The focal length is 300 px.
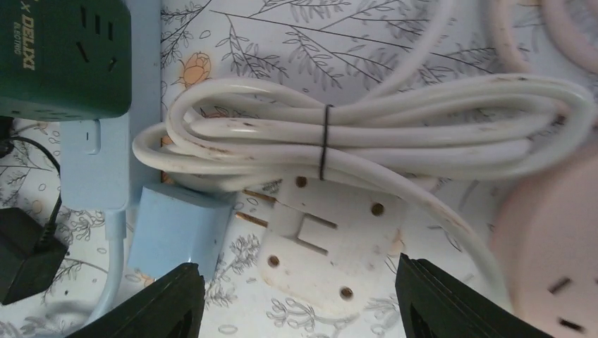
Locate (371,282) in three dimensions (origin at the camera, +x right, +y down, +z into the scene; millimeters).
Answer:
(31, 48, 132)

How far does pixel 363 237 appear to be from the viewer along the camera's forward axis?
13.2cm

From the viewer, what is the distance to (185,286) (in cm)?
8.2

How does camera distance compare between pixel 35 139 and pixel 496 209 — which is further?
pixel 35 139

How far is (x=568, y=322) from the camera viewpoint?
0.104m

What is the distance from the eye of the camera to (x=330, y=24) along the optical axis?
15.1 cm

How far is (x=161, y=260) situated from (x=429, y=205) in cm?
12.3

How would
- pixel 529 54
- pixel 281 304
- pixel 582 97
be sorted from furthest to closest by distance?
1. pixel 281 304
2. pixel 529 54
3. pixel 582 97

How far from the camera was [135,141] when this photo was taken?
13.8cm

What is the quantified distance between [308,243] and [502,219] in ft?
0.276

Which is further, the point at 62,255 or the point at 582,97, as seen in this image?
the point at 62,255

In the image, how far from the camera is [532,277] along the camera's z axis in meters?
0.107

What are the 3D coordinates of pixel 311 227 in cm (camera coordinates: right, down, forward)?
(0.5, 2.5, 13.8)

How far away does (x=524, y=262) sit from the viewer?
0.354ft

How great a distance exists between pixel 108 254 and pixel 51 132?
0.292ft

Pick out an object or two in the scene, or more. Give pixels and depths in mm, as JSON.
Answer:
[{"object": "white plug", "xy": [331, 246], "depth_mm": 136}, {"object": "light blue adapter", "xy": [180, 233], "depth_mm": 143}]

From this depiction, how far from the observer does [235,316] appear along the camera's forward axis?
16.4 centimetres

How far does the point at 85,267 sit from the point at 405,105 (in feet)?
0.684
